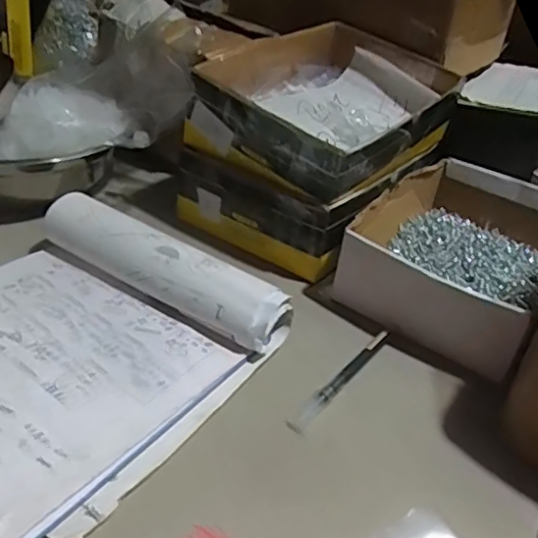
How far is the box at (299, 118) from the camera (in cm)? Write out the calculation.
Edges: (218, 56), (414, 158)
Real span parallel to the image plane ≈ 22.7 cm
Span in the image = √((414 - 218)² + (158 - 56)²) = 221 px
Focal length ≈ 570 px
Distance = focal length × real span / span in the image = 570 × 22.7 / 221 = 58.5 cm
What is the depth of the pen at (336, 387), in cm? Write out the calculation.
Edges: (386, 330), (291, 429)
Real span parallel to the image plane ≈ 9.8 cm
Span in the image = √((386 - 291)² + (429 - 330)²) = 137 px
Distance = focal length × real span / span in the image = 570 × 9.8 / 137 = 40.8 cm
